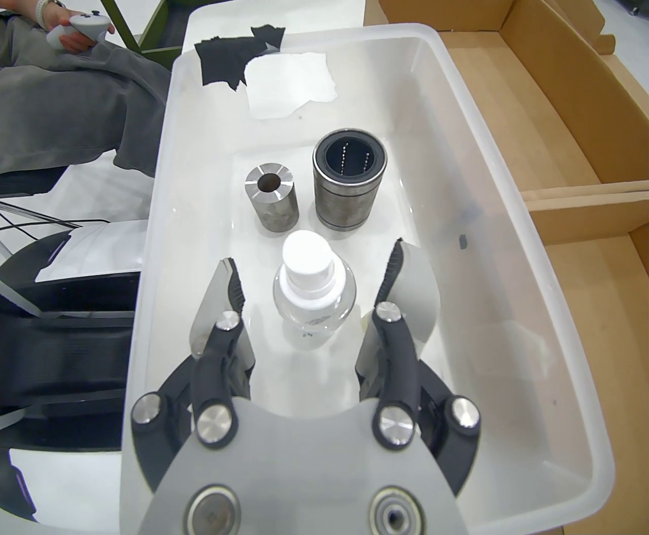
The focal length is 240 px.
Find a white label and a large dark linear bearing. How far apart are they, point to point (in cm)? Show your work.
White label: at (291, 86), depth ~ 20.0 cm
Large dark linear bearing: at (349, 182), depth ~ 15.8 cm
Gap across the image ~ 10.5 cm
Depth gap = 20.0 - 15.8 = 4.2 cm
Straight-line distance = sqrt(gap across the image**2 + depth gap**2) = sqrt(10.5**2 + 4.2**2) = 11.3 cm
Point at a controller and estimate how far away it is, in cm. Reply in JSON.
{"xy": [81, 27], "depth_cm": 38.0}
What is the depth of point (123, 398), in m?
0.47
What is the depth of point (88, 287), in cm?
48.7
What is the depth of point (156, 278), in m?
0.12
